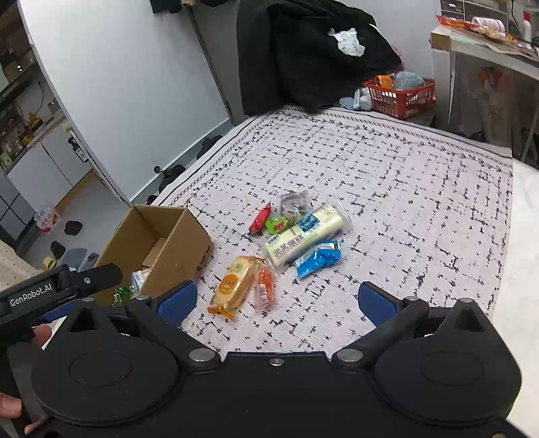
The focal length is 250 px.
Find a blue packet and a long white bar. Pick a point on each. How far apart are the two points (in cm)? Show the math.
Blue packet: at (318, 258), depth ≈ 31.0 cm
Long white bar: at (303, 236), depth ≈ 32.9 cm
Difference across the image ≈ 3.2 cm
Depth difference = 32.9 − 31.0 = 1.9 cm
Straight-line distance = √(difference across the image² + depth difference²) = √(3.2² + 1.9²) = 3.7 cm
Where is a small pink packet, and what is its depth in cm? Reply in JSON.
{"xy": [264, 286], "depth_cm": 30.0}
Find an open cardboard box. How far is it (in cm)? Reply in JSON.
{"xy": [181, 242], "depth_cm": 32.8}
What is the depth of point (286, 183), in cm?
44.8
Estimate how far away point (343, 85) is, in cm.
57.8
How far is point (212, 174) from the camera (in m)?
0.538
